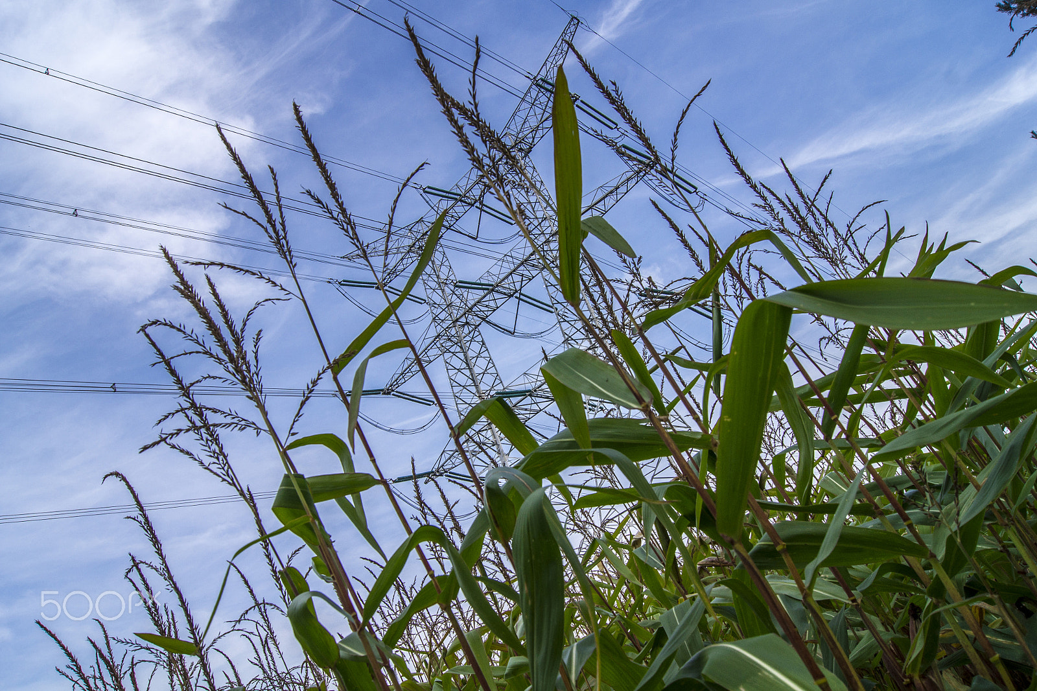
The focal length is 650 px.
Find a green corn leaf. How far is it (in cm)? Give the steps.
Position in the image: (565, 185)
Endpoints: (560, 65), (570, 299)
Apparent size = √((570 - 560)² + (299 - 65)²) = 234 px
Physical size ≈ 37.9 cm
Distance = focal length × physical size / apparent size = 650 × 37.9 / 234 = 105.3 cm
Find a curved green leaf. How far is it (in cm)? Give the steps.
Position in the image: (746, 406)
Endpoints: (723, 532), (767, 302)
Apparent size = √((767 - 723)² + (532 - 302)²) = 234 px
Physical size ≈ 32.1 cm
Distance = focal length × physical size / apparent size = 650 × 32.1 / 234 = 89.2 cm
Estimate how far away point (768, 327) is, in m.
0.876
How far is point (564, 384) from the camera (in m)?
1.115
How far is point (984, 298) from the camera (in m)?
0.813
